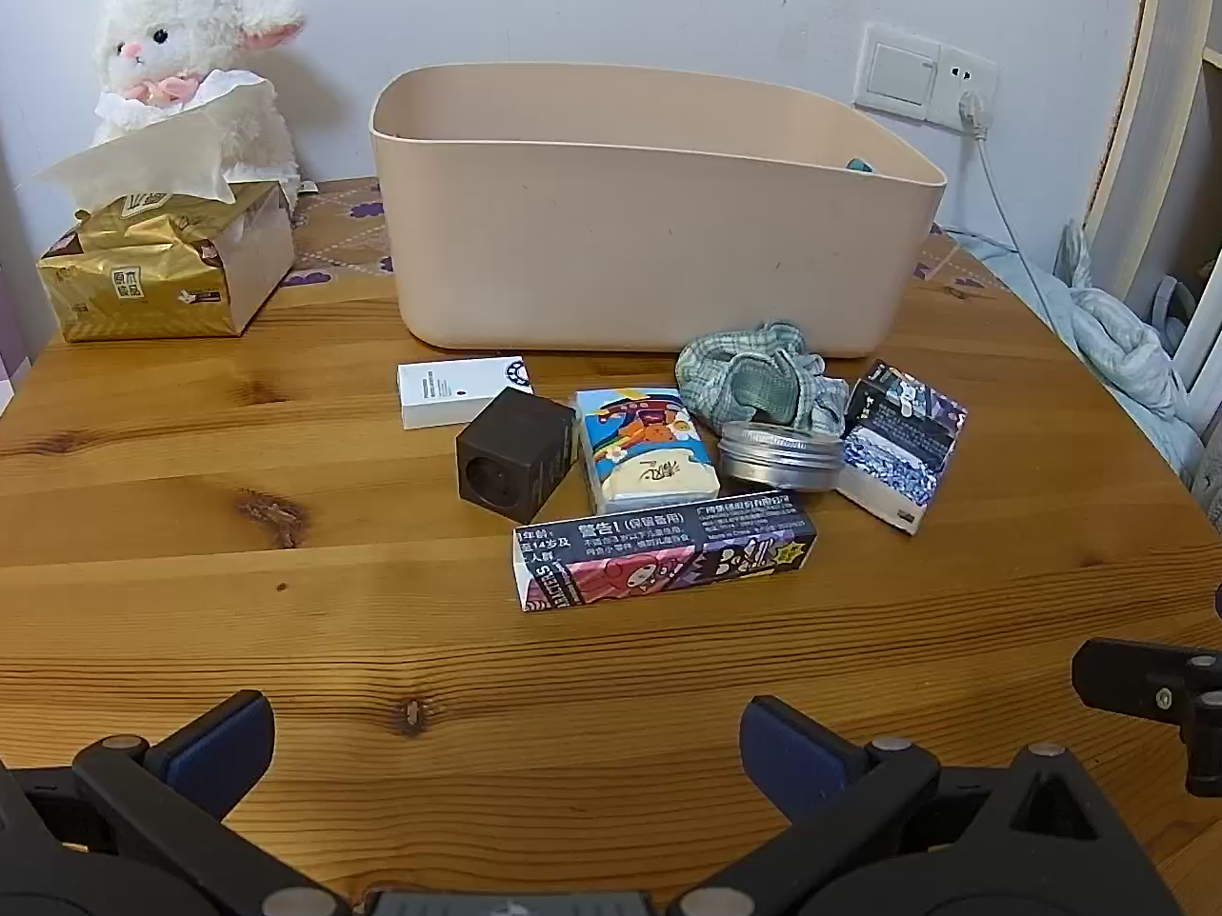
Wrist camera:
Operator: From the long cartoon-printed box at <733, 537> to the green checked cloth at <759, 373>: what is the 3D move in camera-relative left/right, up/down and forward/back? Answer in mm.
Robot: Right by 30 millimetres, up by 71 millimetres, forward by 50 millimetres
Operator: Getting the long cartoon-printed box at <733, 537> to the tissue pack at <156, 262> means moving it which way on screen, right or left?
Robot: Left
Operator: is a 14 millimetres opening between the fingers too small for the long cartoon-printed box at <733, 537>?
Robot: Yep
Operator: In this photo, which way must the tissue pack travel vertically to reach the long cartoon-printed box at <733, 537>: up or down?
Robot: Down
